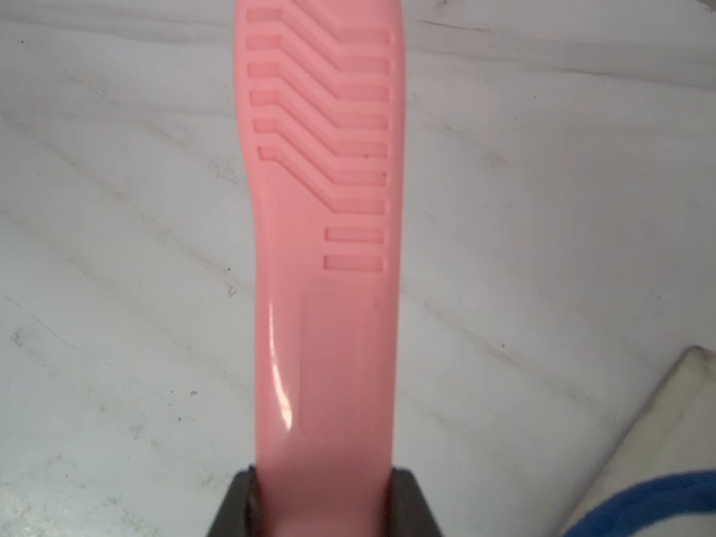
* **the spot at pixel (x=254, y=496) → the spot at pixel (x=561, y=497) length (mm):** 200
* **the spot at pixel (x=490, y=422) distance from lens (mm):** 238
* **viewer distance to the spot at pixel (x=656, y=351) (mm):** 247
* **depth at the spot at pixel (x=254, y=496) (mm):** 86
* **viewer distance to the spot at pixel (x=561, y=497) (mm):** 236
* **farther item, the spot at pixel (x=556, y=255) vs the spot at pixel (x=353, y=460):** spot at pixel (x=556, y=255)
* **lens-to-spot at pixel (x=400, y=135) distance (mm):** 83
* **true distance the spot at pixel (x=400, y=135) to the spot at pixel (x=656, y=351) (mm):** 226
